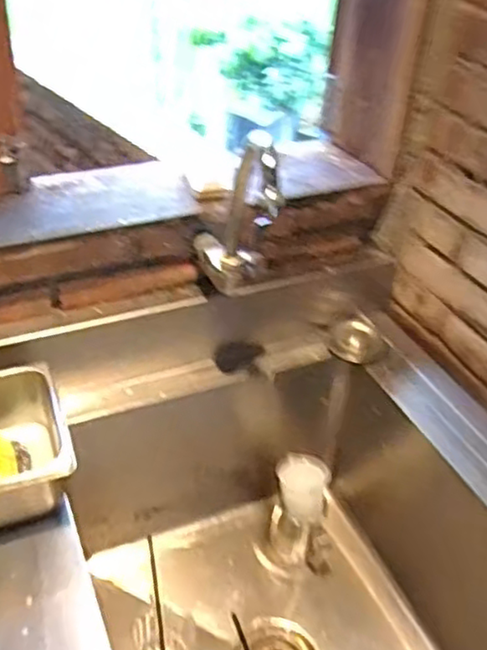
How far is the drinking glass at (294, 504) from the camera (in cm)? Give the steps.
Endpoints: (305, 453), (294, 566)
Actual span ≈ 17.3 cm
Span in pixels = √((305 − 294)² + (566 − 453)²) = 114 px
Focal length ≈ 670 px
Distance from the camera = focal length × actual span ÷ span in pixels = 670 × 17.3 ÷ 114 = 101.7 cm
